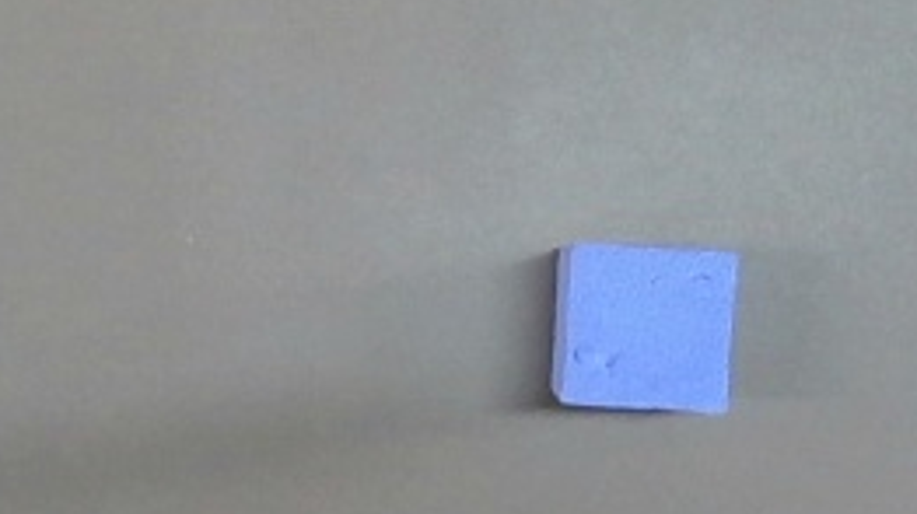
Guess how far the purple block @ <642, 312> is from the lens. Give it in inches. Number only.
19.2

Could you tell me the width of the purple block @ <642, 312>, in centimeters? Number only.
6.2

